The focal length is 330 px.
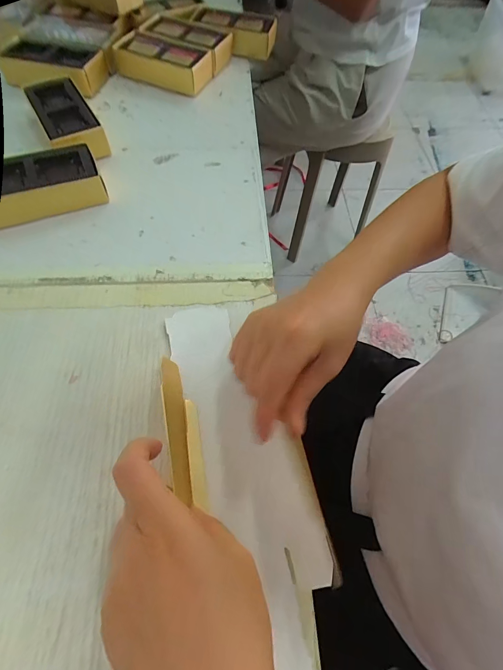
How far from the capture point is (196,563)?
147 mm

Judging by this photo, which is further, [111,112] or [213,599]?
[111,112]

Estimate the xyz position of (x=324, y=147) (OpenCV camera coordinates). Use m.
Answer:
(0.193, -0.493, 0.876)

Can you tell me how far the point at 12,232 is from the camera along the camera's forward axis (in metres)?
0.316

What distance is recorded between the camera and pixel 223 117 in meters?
0.418

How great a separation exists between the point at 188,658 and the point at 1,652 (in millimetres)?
133

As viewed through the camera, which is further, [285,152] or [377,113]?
[285,152]

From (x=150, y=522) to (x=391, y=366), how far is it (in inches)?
14.69

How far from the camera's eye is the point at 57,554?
0.204m

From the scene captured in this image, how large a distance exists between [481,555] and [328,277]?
19.6 cm

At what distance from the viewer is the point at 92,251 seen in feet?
1.025

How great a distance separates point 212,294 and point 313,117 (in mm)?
700

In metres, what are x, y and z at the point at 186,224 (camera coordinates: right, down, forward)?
(-0.064, -0.110, 0.333)

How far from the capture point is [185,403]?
0.815ft

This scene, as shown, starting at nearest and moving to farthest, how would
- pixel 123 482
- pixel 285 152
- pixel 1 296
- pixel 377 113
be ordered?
pixel 123 482, pixel 1 296, pixel 377 113, pixel 285 152

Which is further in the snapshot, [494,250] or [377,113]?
[377,113]

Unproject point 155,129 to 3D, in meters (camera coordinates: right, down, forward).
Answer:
(-0.115, -0.246, 0.400)

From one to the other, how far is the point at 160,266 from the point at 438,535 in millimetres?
303

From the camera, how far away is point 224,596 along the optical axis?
0.142m

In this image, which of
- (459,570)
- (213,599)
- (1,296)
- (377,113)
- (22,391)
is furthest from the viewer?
(377,113)

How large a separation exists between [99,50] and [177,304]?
388 millimetres

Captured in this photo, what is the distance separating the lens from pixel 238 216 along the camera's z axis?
1.130 ft

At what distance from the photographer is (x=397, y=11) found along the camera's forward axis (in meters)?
0.632
